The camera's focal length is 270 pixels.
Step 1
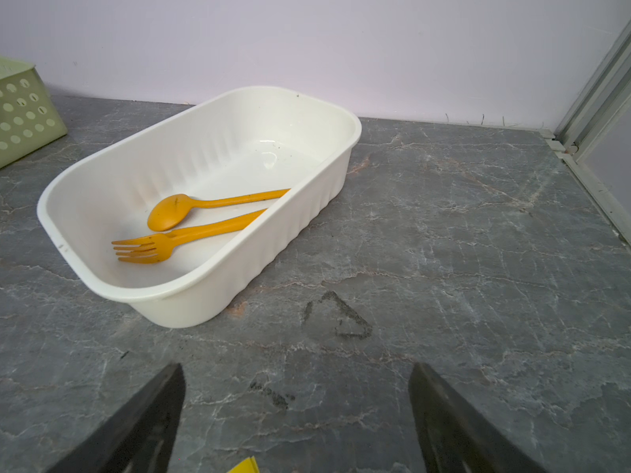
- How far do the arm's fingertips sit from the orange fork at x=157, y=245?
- Something like 0.174 m.
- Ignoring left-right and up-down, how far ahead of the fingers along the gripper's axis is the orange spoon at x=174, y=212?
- Approx. 0.164 m.
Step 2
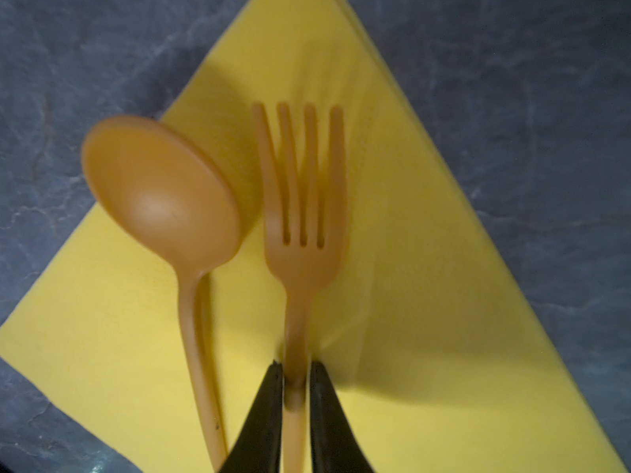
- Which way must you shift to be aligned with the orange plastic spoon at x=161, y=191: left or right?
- Left.
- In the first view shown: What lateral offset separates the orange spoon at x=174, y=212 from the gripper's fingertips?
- About 0.108 m to the left, I think.
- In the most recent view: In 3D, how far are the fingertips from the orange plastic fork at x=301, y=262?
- That's about 0.047 m.
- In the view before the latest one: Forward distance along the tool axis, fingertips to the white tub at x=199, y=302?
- 0.062 m forward.
